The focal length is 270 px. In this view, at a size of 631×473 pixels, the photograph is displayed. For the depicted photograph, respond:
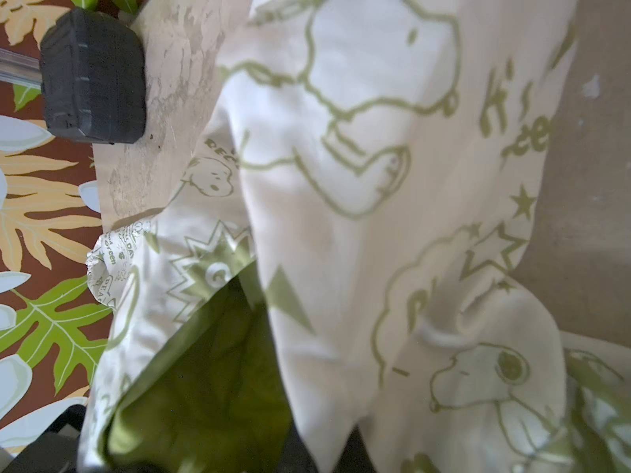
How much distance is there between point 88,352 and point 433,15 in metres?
0.765

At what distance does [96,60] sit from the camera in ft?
1.025

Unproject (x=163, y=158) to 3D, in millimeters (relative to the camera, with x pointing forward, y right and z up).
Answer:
(347, -197, 94)

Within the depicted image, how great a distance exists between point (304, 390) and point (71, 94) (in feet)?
1.502

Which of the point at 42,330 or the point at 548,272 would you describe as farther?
the point at 42,330

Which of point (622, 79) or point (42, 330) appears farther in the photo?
point (42, 330)

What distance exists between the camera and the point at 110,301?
1.337ft

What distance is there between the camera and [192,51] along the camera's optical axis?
283 millimetres

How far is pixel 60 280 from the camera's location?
536mm

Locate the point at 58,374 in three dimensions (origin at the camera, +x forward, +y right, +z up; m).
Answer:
(0.529, -0.501, -0.252)

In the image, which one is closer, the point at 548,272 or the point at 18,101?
the point at 548,272

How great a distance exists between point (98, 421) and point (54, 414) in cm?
65.5

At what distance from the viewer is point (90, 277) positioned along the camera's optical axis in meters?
0.459

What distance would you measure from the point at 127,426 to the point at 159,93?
0.357 m

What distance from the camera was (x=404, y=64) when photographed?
0.048m

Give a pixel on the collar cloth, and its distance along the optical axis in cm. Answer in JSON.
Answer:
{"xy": [312, 401], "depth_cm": 6.7}

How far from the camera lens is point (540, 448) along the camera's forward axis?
83 mm

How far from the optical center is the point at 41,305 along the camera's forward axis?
51.4cm
